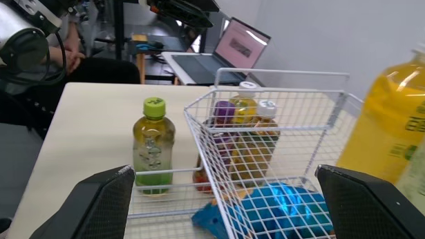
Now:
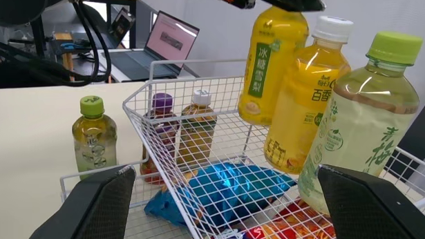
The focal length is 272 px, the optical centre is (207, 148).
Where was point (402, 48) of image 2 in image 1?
out of view
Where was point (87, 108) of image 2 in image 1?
[149, 109]
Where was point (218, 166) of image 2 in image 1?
[276, 188]
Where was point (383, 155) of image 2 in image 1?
out of view
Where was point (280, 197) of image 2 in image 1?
hidden
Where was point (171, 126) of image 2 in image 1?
[230, 137]
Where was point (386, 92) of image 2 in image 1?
out of view
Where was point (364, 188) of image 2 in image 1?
on the gripper
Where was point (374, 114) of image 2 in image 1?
out of view
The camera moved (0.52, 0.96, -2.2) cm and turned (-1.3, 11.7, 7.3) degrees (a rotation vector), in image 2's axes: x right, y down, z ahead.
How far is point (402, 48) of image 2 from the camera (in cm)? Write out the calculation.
Same point in image 1: out of view, so can't triangulate
Depth by eye ~ 18.6 cm
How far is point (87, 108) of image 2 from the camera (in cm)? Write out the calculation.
Same point in image 1: (149, 109)
Lens distortion: small
With the camera's turn undone = (149, 109) rotated by (1.3, -11.7, -7.3) degrees = (82, 112)
Parallax in x = 82 - 87 = -5 px, too small to triangulate
Depth by eye ~ 37.8 cm
